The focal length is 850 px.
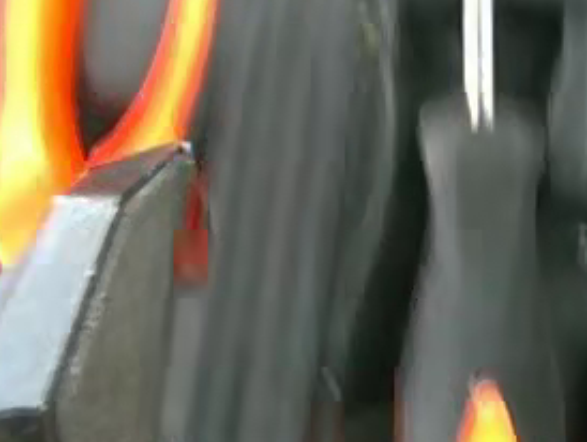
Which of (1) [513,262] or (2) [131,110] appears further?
(2) [131,110]

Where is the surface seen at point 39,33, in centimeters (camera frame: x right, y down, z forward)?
(-4.6, -3.4, 15.3)

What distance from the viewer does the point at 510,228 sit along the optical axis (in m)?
0.121

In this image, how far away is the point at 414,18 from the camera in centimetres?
13.5

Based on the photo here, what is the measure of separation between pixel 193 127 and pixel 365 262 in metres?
0.035

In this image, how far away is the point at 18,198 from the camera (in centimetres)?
14.4

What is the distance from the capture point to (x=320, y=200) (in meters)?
0.127

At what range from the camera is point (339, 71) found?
130 millimetres

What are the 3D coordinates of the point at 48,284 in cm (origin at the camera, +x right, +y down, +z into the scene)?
(-2.8, 0.7, 9.9)

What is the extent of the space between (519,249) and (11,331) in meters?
0.070

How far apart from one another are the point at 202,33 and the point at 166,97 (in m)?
0.013

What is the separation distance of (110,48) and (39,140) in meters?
0.022

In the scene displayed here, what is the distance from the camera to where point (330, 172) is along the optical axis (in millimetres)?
128

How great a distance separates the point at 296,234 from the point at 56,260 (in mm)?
36

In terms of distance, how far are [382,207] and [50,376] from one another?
68mm

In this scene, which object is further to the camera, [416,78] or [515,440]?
[416,78]

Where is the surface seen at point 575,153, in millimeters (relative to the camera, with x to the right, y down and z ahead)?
(42, -10, 123)

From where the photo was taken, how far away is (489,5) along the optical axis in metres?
0.132

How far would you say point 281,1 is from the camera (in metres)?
0.135

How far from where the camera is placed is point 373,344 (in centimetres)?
12.8
